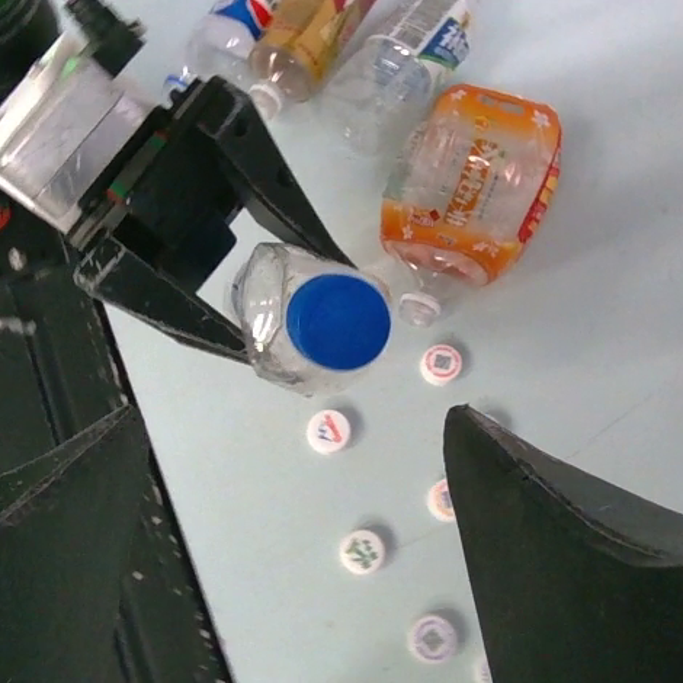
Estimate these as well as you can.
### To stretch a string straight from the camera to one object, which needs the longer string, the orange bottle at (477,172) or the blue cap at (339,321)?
The orange bottle

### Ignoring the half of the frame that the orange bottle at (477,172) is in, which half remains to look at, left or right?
Left

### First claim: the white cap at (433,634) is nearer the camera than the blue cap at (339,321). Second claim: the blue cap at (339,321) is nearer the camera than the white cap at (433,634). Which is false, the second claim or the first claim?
The first claim

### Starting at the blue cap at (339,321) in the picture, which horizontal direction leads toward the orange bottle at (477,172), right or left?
Right

